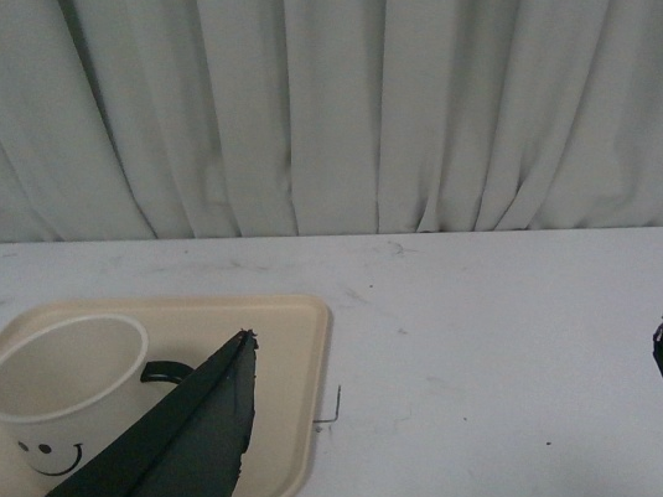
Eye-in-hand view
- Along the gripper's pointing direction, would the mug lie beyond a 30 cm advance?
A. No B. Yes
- A
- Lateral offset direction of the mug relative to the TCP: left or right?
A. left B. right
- A
